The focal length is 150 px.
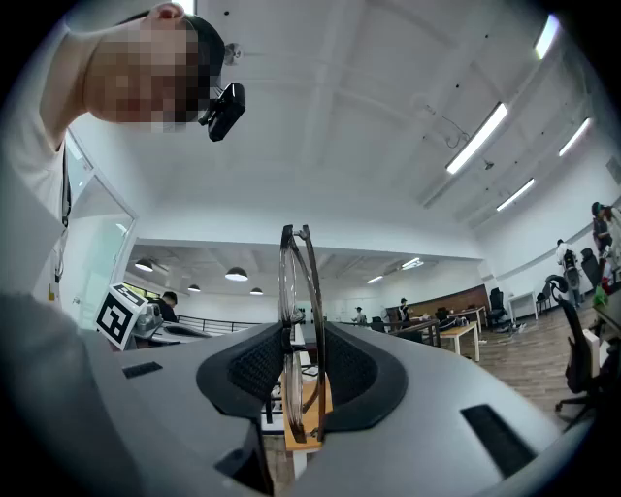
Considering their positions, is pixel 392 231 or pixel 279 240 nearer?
pixel 279 240

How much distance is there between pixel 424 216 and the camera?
293.3cm

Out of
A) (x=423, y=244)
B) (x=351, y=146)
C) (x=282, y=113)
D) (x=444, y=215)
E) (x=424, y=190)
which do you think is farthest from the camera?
(x=444, y=215)

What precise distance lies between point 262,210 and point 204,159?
1.533m

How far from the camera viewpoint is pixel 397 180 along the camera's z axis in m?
2.675

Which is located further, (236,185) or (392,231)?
(392,231)

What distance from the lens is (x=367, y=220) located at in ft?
7.827

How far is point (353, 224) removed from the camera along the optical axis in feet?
7.440

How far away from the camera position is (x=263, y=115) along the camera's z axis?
1.662 metres

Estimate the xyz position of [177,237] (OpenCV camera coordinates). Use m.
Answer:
(-1.769, -0.140, 1.552)

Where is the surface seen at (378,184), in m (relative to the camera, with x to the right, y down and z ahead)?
(1.487, -1.365, 2.865)

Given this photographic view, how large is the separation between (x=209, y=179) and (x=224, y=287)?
16.395ft

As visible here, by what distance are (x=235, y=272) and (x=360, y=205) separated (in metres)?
2.910

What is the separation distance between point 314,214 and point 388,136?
184.3 centimetres

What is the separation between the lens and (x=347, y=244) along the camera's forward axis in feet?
6.759

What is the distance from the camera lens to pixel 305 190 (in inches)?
92.26

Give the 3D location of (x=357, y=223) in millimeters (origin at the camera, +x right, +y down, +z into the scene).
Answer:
(769, -392, 2301)

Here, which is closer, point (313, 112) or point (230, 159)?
point (313, 112)

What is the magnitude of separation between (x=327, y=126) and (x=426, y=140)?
5.797ft

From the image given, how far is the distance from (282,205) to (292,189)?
1.246ft

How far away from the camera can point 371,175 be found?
266.2 cm

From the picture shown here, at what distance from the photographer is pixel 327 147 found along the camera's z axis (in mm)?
2206

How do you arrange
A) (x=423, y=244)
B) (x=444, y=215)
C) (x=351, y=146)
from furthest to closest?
1. (x=444, y=215)
2. (x=423, y=244)
3. (x=351, y=146)
